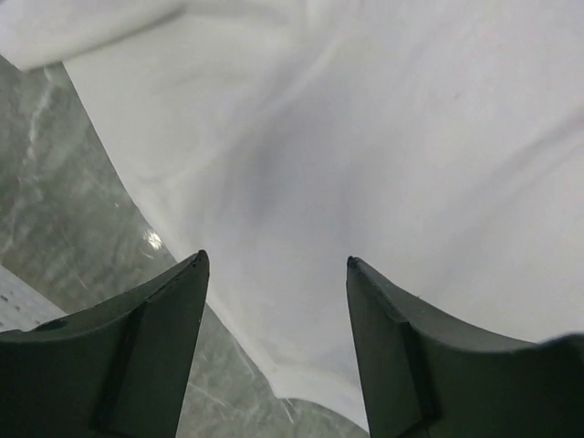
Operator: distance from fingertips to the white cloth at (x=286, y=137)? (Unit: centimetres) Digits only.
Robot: 13.3
